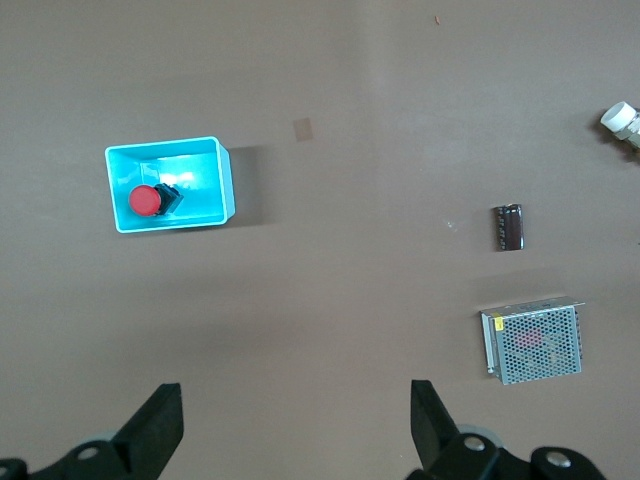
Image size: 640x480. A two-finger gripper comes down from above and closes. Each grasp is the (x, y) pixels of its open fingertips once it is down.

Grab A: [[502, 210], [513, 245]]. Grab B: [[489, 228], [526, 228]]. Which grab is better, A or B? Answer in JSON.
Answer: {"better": "B", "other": "too_narrow"}

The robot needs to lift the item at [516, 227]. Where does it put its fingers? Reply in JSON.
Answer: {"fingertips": [[491, 228], [524, 224]]}

